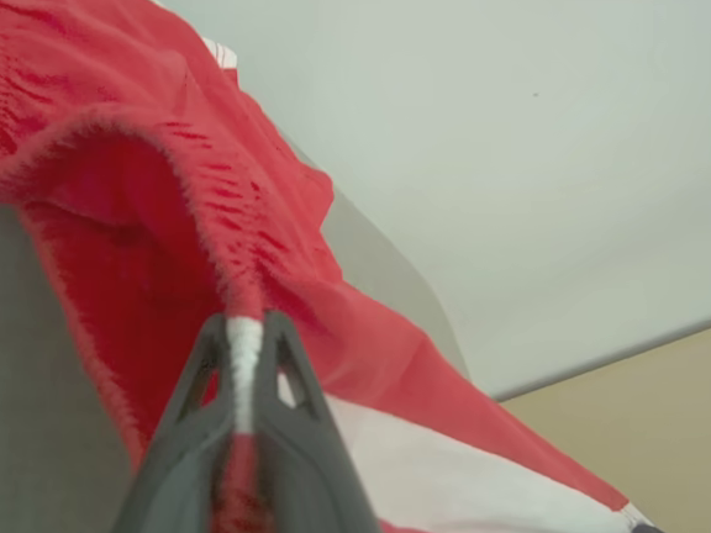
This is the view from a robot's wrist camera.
Which is nearer in depth, the spot at (210,24) or the spot at (706,114)?
The spot at (210,24) is closer to the camera.
Which is nearer in depth, the spot at (378,204) or the spot at (0,305)?
The spot at (0,305) is closer to the camera.
Which is nearer in depth, the spot at (32,290) or the spot at (556,206)?
The spot at (32,290) is closer to the camera.
dist the spot at (706,114) to the spot at (338,162), in cm?
Estimated: 45.7 cm.
